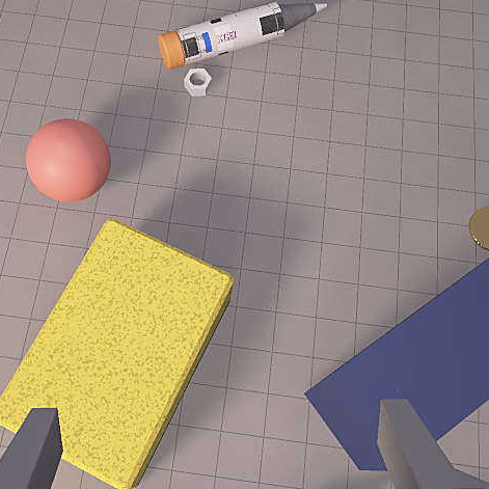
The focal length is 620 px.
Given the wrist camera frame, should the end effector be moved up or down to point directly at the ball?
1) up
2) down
1) up
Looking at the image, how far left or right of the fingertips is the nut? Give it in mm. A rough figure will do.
Left 6 mm.
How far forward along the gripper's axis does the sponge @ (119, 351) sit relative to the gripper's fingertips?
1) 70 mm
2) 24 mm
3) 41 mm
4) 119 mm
4) 119 mm
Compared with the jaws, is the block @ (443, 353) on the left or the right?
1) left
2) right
2) right
